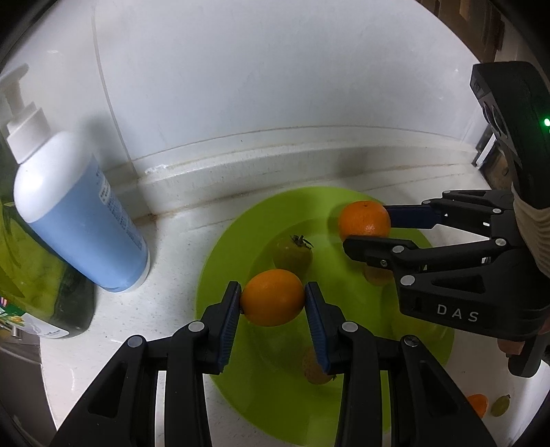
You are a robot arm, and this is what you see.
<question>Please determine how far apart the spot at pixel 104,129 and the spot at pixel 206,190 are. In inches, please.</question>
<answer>4.6</answer>
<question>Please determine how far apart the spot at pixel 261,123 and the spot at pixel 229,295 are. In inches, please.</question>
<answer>5.9</answer>
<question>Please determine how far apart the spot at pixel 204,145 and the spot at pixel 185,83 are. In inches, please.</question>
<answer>2.5</answer>
